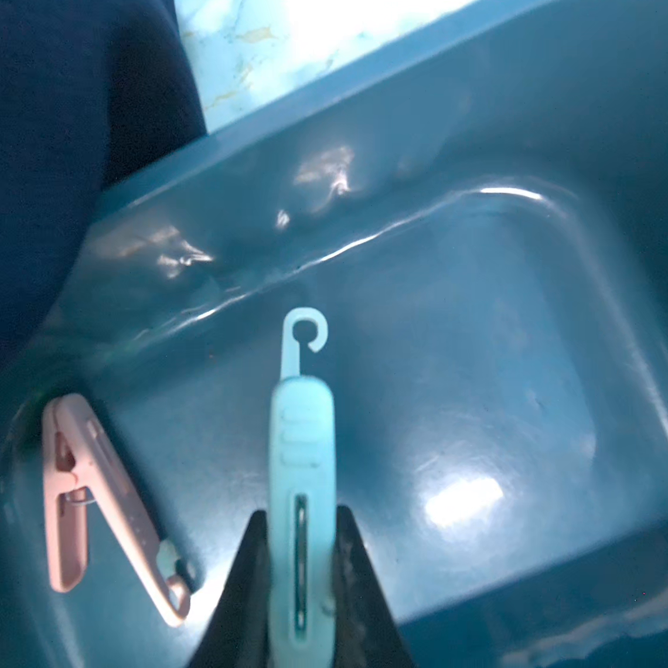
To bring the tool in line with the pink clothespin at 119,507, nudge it left.
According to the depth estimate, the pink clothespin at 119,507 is 5 inches from the camera.
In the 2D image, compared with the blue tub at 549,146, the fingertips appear lower.
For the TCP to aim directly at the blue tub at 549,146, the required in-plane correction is 3 inches to the right and 3 inches up.
